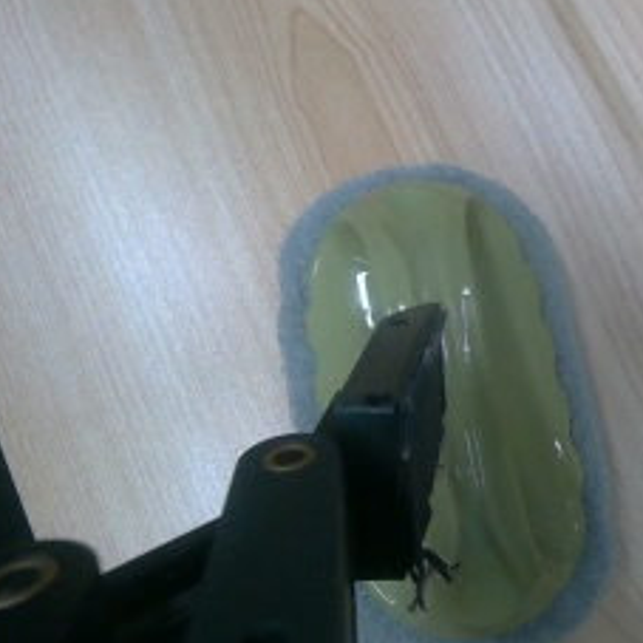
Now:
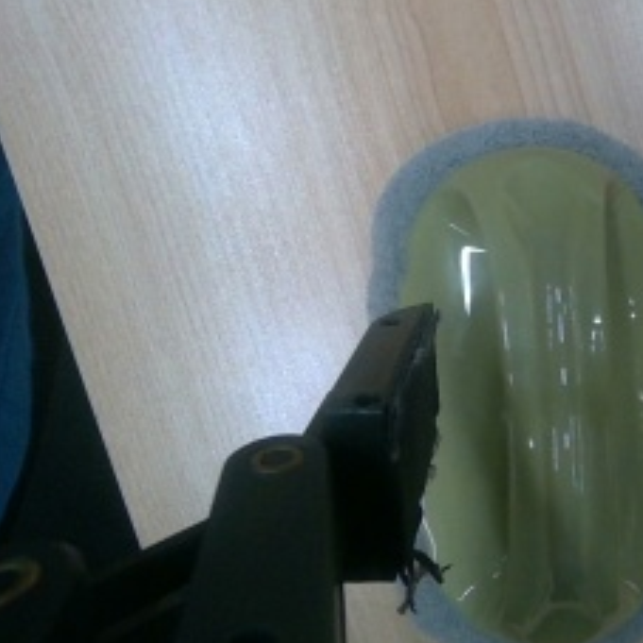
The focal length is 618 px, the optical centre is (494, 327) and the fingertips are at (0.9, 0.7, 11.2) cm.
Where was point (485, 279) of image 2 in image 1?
[377, 296]
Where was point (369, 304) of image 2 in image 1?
[280, 338]
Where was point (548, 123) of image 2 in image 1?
[420, 168]
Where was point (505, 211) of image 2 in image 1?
[388, 230]
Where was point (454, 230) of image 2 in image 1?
[349, 260]
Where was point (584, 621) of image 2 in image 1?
[511, 595]
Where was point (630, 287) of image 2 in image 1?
[507, 289]
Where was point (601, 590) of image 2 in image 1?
[523, 565]
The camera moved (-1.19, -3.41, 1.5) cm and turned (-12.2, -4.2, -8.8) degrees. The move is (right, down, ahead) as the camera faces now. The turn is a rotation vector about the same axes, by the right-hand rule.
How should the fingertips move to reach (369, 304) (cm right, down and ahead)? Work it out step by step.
In image 1: (280, 338)
Lens distortion: small
With the camera's turn undone = (280, 338) rotated by (12.2, 4.2, 8.8) degrees = (336, 177)
Parallax in y = 177 - 304 = -127 px
Pixels from centre = 177 - 327 = -150 px
Depth = (focal length × move down - pixels from centre × move ahead) / parallax = (618 × (-3.41) - (-150) × 1.5) / (-127) = (-2107.38 - (-225)) / (-127) = -1882.38 / (-127) = 14.8 cm
Right of the camera = (x - centre x) × depth / focal length = (369 - 494) × 14.8 / 618 = -3.0 cm
Down from the camera = (y - centre y) × depth / focal length = (304 - 327) × 14.8 / 618 = -0.6 cm
From the fingertips = (right, down, depth) - fingertips = (-3.0, -0.6, 14.8) - (0.9, 0.7, 11.2) = (-3.9, -1.3, 3.6) cm
Between the fingers? no
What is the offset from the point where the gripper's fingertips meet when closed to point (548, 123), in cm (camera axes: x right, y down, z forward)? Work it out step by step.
In image 1: (420, 168)
Lens distortion: small
With the camera's turn undone = (420, 168) rotated by (12.2, 4.2, 8.8) degrees = (499, 12)
Parallax in y = 12 - 123 = -111 px
Pixels from centre = 12 - 327 = -315 px
Depth = (focal length × move down - pixels from centre × move ahead) / parallax = (618 × (-3.41) - (-315) × 1.5) / (-111) = (-2107.38 - (-472.5)) / (-111) = -1634.88 / (-111) = 14.7 cm
Right of the camera = (x - centre x) × depth / focal length = (548 - 494) × 14.7 / 618 = 1.3 cm
Down from the camera = (y - centre y) × depth / focal length = (123 - 327) × 14.7 / 618 = -4.9 cm
From the fingertips = (right, down, depth) - fingertips = (1.3, -4.9, 14.7) - (0.9, 0.7, 11.2) = (0.4, -5.6, 3.5) cm
Between the fingers? no
